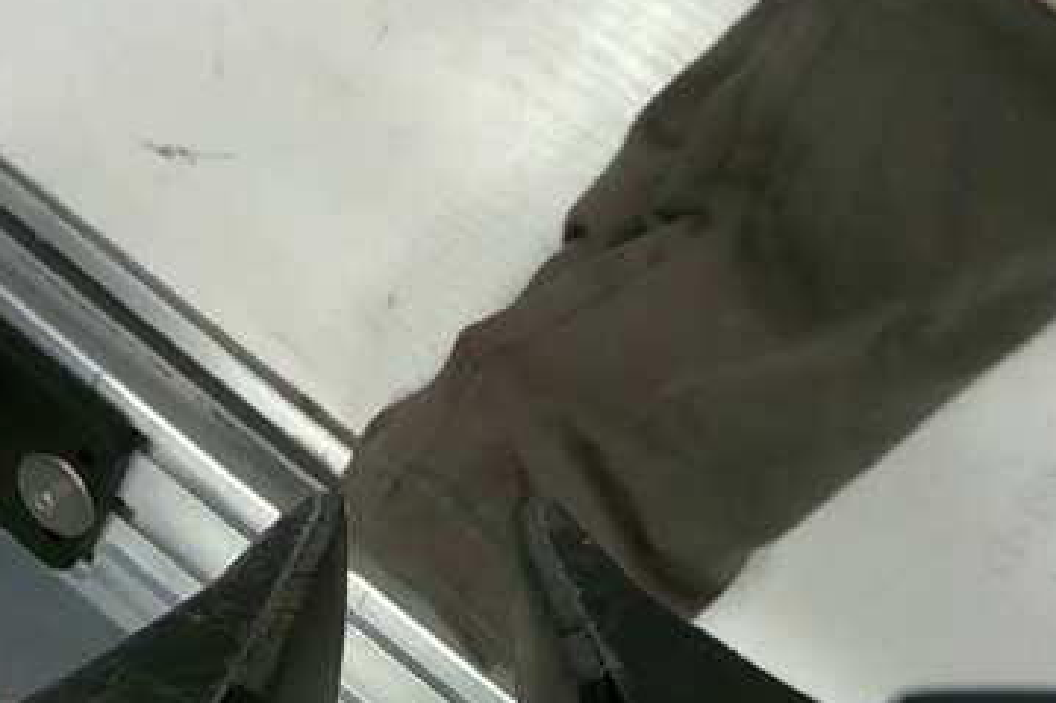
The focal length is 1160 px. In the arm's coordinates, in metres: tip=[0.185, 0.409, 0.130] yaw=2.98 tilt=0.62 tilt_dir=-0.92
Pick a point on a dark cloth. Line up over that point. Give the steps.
Dark cloth: pixel (910, 163)
Spot straight below the gripper: (630, 268)
Error right in the image ≈ 0.046 m
Error up in the image ≈ 0.028 m
Image right, in the arm's axes = (cos(yaw), sin(yaw)) = (cos(2.98), sin(2.98)) = (-0.987, 0.161)
Image up, in the arm's axes = (-sin(yaw), cos(yaw)) = (-0.161, -0.987)
Move = error right × image right + error up × image up = 0.046 × (-0.987, 0.161) + 0.028 × (-0.161, -0.987) = (-0.050, -0.020) m
Target = tip + move = (0.185, 0.409) + (-0.050, -0.020) = (0.135, 0.389) m
Length of the move = √((-0.050)² + (-0.020)²) = 0.054 m
Already lined up (within 0.02 m)? 0.054 ≥ 0.02, so no
